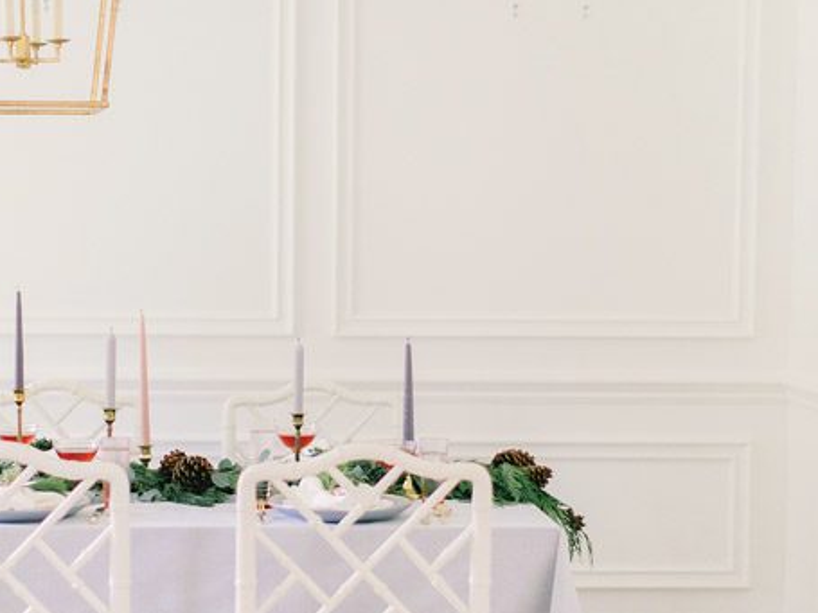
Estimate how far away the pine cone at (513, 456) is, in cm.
355.3
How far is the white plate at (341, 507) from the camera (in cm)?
314.6
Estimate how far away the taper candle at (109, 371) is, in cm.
341.0
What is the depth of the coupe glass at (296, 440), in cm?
346.5
